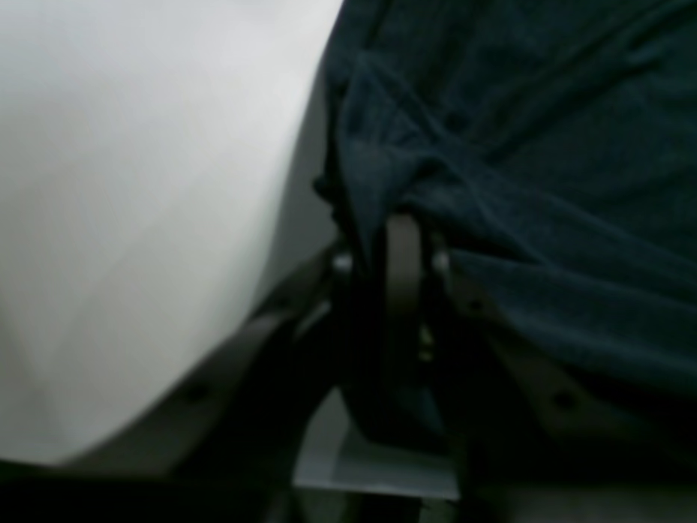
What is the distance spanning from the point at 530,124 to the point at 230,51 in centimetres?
12.4

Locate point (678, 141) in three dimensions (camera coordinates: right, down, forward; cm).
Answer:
(15.8, -5.7, 18.2)

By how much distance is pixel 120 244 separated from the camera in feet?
0.475

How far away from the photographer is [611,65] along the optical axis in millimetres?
179

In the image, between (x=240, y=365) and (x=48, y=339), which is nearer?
(x=240, y=365)

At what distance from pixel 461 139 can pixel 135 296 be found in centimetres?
13.4

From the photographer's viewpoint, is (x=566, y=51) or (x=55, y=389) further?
(x=566, y=51)

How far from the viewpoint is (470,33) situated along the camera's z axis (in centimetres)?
16.7

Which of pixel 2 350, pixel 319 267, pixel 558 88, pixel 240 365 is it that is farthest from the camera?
pixel 558 88

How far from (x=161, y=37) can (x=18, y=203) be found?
0.244ft

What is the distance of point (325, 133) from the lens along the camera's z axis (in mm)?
162

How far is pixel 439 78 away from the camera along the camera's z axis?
162mm

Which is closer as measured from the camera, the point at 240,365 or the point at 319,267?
the point at 240,365

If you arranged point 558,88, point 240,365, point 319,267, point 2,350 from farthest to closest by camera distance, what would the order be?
point 558,88
point 2,350
point 319,267
point 240,365

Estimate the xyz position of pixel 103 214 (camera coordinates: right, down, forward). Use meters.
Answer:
(-0.083, -0.016, 0.144)

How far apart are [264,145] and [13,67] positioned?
0.083 meters

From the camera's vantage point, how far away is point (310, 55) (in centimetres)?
16.3

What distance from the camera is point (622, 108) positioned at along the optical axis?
18.0 cm

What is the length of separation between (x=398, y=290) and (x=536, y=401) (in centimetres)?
4.7

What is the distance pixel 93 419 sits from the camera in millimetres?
140

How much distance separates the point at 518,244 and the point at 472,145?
1.73 inches

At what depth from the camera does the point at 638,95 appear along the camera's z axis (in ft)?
0.597

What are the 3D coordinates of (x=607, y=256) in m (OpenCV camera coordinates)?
(0.111, -0.002, 0.167)
